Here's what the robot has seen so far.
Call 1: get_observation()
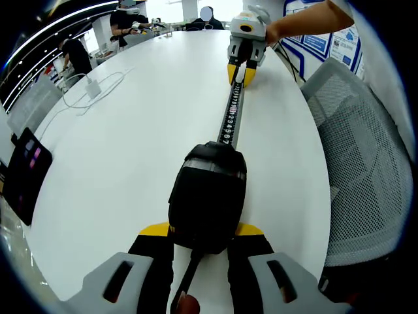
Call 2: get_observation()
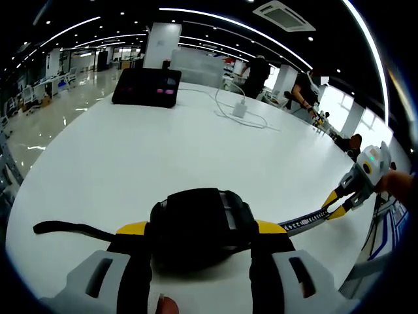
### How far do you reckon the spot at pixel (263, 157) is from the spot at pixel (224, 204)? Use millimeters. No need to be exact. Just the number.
271

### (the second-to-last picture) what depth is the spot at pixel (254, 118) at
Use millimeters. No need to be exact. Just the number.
222

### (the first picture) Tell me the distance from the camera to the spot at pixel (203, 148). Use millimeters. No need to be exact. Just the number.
83

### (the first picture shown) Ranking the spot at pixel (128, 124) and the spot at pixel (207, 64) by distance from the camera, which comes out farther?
spot at pixel (207, 64)

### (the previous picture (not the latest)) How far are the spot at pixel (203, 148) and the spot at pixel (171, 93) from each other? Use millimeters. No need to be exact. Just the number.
242

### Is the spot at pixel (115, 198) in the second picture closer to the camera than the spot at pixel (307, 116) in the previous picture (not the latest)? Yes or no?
yes

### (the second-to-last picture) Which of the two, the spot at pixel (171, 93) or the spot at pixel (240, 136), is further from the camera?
spot at pixel (171, 93)

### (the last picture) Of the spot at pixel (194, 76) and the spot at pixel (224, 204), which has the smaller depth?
spot at pixel (224, 204)

